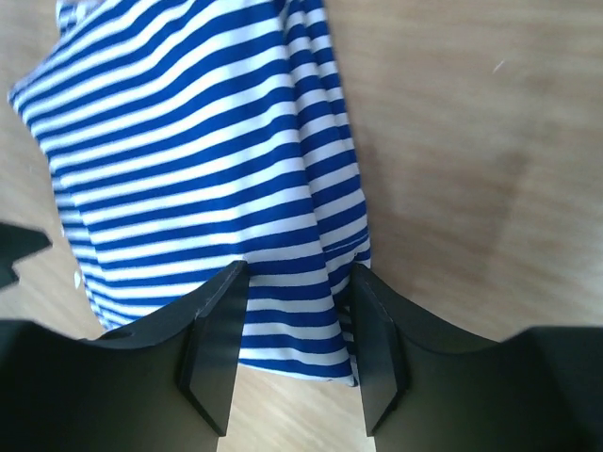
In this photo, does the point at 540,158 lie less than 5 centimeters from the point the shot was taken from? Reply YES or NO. NO.
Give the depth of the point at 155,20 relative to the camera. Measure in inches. Approx. 5.9 inches.
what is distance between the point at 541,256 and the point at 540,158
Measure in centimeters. Approx. 3.1 centimeters.
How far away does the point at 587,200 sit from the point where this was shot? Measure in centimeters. Approx. 10.8 centimeters.
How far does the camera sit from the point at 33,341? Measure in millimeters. Approx. 37 millimeters.
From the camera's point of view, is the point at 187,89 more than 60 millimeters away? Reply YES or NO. YES.
